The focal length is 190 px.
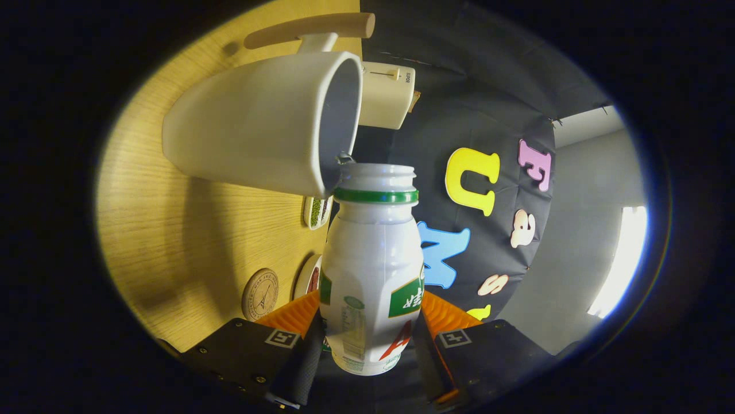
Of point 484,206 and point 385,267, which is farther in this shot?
point 484,206

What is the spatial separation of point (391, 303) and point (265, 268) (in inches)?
8.72

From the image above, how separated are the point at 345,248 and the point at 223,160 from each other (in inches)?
3.04

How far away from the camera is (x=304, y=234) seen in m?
0.384

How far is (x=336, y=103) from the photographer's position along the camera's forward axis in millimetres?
110

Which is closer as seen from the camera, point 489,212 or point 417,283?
point 417,283

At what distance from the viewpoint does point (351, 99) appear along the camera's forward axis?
0.369ft

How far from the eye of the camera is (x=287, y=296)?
30.2cm

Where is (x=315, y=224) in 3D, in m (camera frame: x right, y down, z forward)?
(-0.125, 0.025, 0.403)

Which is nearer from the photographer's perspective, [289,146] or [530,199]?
[289,146]

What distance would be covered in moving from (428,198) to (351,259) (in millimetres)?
759

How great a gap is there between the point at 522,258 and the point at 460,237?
0.553 meters

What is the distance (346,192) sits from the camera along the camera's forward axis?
0.077 metres

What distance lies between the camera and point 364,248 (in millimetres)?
76

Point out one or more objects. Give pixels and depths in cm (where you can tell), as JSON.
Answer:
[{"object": "round coaster", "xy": [259, 294], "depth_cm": 19.1}, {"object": "wooden handle", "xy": [310, 30]}, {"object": "white cup", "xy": [264, 123], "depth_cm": 5.2}, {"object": "wooden table", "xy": [172, 230]}]

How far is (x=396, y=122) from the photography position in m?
0.480

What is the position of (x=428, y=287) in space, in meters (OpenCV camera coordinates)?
(0.274, 0.405, 0.818)

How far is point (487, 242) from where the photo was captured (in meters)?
0.828
